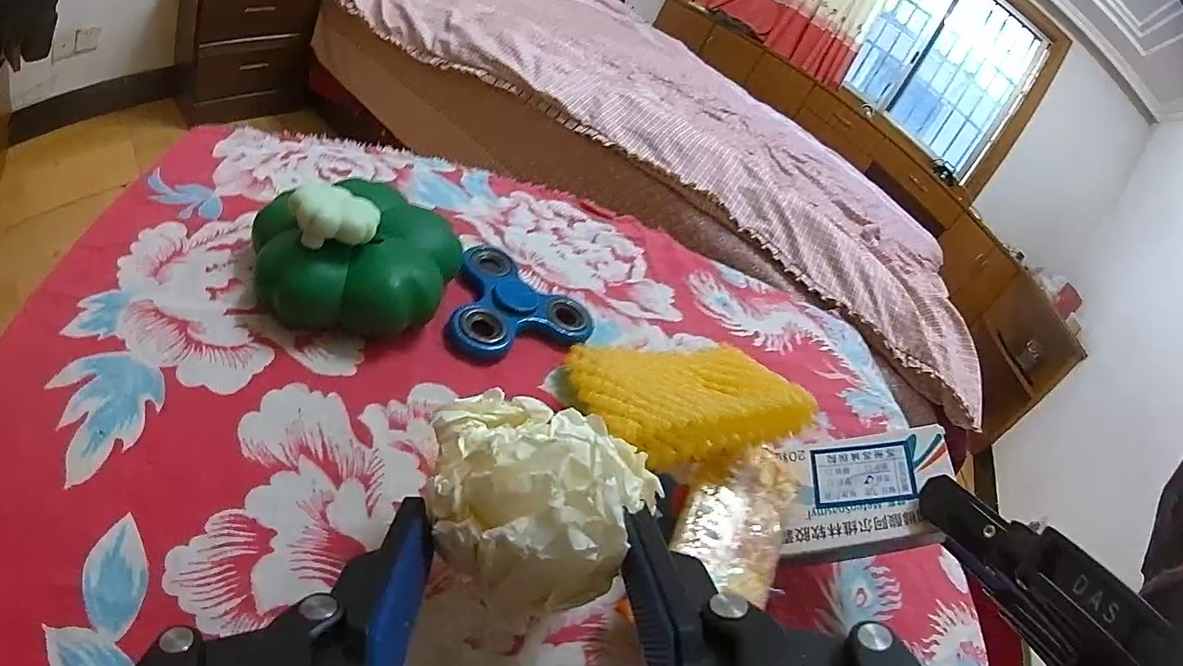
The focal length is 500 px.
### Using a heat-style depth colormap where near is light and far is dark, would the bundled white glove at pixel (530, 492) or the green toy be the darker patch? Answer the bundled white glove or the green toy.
the green toy

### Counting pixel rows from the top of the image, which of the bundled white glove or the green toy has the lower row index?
the green toy

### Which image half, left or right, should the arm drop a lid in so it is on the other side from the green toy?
right

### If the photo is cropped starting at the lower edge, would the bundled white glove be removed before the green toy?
yes

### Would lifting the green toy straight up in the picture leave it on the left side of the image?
yes

